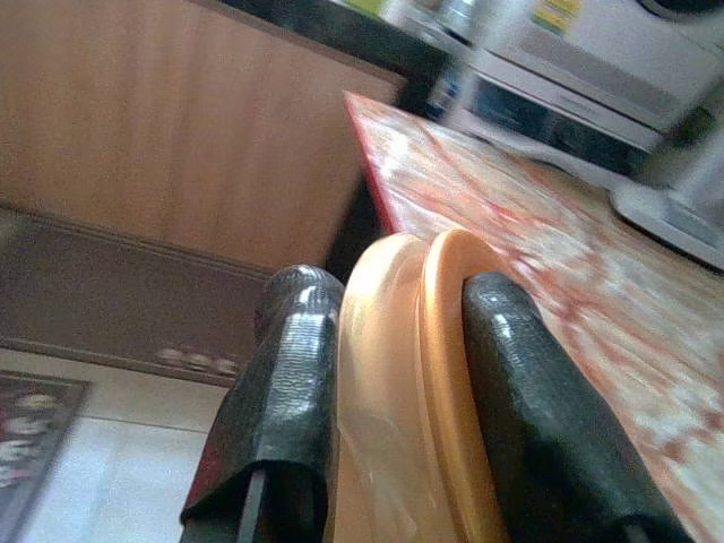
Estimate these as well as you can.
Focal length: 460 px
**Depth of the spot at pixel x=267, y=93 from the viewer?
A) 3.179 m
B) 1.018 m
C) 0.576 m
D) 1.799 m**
B

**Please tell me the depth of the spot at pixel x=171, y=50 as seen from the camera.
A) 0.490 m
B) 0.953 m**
B

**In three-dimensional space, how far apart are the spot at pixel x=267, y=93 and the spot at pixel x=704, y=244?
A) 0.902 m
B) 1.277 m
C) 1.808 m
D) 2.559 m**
A

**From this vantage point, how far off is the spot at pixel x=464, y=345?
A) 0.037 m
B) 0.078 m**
B

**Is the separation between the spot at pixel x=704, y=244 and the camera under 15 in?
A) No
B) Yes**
A

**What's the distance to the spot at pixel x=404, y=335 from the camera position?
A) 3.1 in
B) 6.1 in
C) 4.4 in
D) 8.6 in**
A

